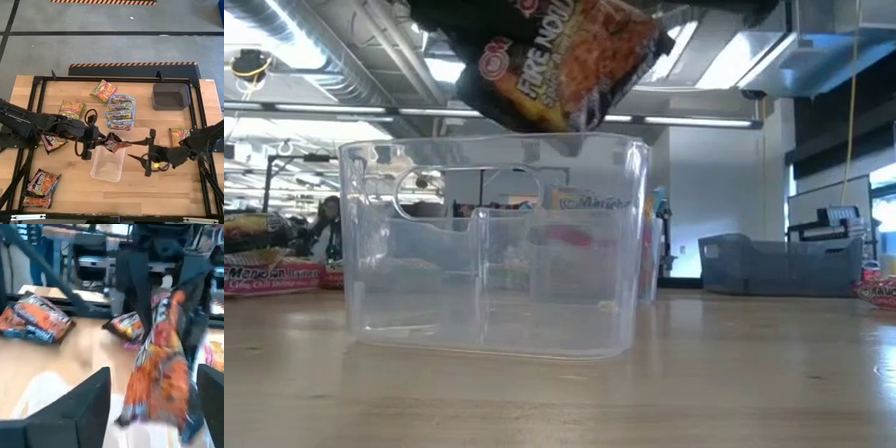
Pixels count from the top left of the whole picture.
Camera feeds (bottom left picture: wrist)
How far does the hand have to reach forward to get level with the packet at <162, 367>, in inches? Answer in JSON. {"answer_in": 1.1}
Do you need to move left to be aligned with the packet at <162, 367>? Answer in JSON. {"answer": false}
